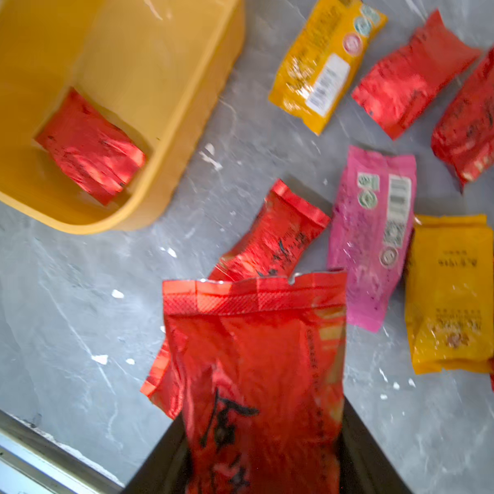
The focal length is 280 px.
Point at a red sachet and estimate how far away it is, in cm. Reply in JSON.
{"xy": [396, 91], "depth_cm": 22.7}
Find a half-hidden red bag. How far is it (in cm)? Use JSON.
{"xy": [289, 223], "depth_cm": 21.9}
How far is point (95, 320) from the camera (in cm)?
25.2
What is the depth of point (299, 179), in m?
0.252
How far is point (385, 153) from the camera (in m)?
0.250
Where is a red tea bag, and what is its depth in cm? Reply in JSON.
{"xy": [91, 150], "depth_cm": 23.2}
